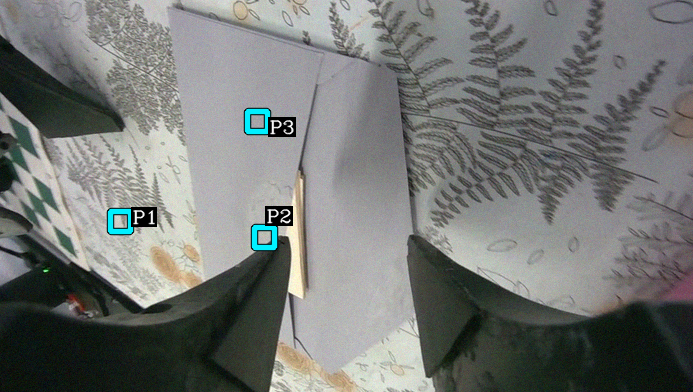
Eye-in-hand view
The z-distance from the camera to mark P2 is 22.9 centimeters.
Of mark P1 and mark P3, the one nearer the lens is mark P3.
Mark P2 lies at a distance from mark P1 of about 19.3 centimeters.
